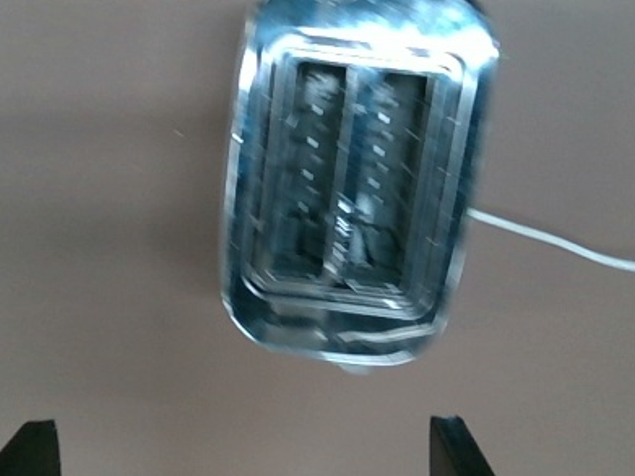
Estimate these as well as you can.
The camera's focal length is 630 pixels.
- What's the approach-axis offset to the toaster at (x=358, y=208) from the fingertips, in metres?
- about 0.242m
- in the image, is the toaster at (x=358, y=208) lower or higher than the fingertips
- higher
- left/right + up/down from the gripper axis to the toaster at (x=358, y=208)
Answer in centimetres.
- 5.8cm to the right, 2.7cm up
